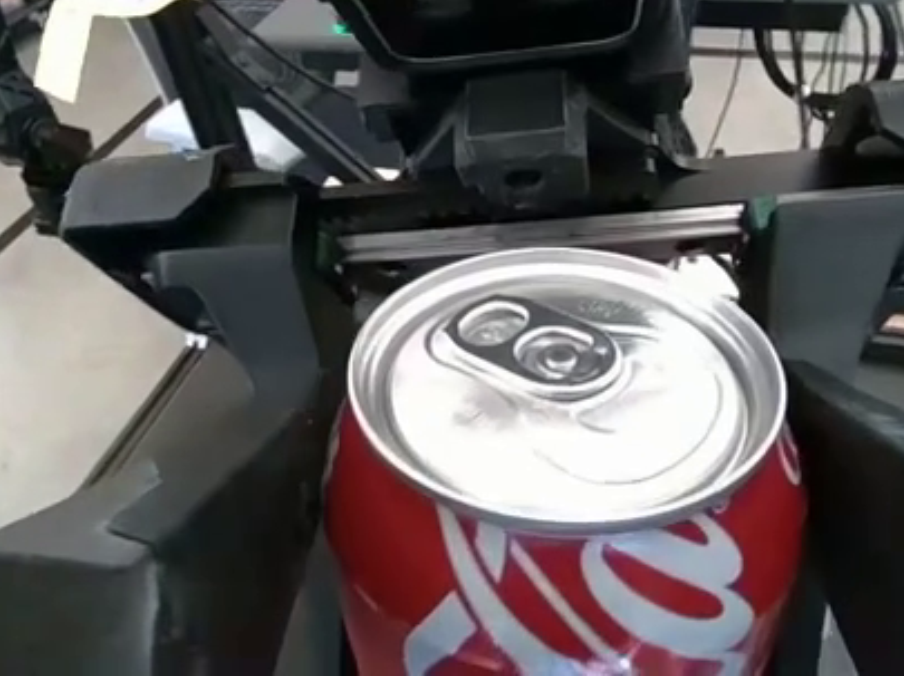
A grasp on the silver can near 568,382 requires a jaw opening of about 52 millimetres.
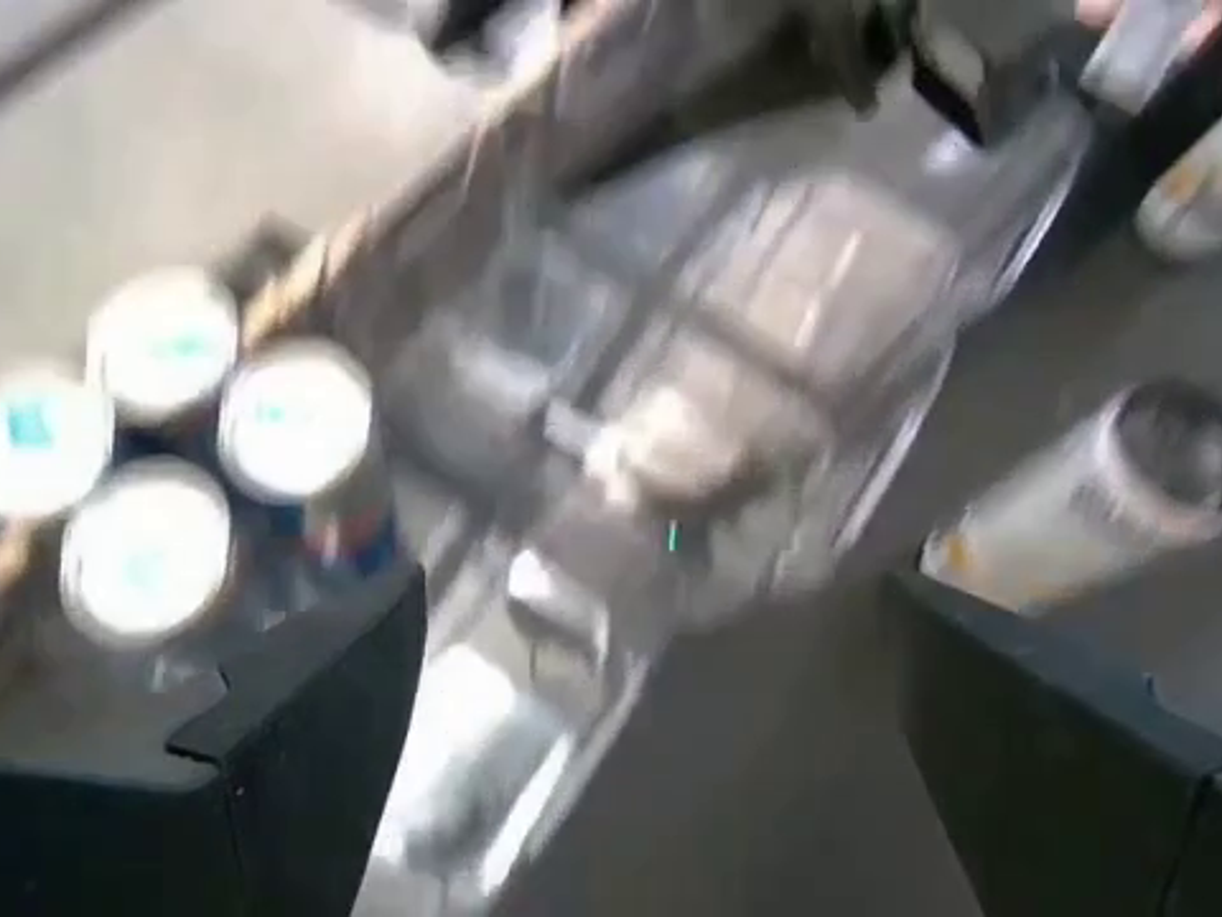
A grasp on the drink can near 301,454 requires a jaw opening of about 52 millimetres.
